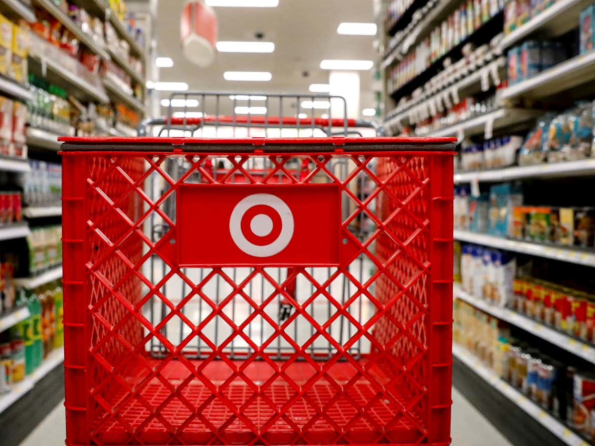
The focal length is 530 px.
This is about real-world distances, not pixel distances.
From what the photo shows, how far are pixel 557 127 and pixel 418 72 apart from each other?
7.18ft

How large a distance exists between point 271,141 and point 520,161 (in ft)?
6.99

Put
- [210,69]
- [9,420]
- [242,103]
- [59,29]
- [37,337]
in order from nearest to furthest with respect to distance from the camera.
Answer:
[9,420], [37,337], [59,29], [210,69], [242,103]

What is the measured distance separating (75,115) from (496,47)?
2.79 metres

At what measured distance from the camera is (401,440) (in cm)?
120

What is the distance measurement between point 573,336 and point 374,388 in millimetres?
1479

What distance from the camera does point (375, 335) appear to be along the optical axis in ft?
6.12

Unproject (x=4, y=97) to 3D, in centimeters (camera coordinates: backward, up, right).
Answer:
(-242, 60, -140)

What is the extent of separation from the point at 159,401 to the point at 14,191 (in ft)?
5.97

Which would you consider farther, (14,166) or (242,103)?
(242,103)

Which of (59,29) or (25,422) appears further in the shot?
(59,29)

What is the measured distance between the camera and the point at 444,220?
1.14 metres

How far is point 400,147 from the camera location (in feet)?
3.64

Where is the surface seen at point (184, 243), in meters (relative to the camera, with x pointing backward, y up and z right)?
(-1.09, -0.04, -0.24)

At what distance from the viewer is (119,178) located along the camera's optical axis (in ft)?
4.92

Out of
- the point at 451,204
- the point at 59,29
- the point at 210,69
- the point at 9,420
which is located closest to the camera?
the point at 451,204

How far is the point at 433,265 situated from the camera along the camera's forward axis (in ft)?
3.74

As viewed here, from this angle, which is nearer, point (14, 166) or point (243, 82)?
point (14, 166)

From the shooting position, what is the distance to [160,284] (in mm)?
1037

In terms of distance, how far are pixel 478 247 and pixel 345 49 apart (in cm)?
865

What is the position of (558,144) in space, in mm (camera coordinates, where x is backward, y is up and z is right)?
(-2542, 367, 1207)

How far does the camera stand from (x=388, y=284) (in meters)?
1.62

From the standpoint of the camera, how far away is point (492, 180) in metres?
3.56
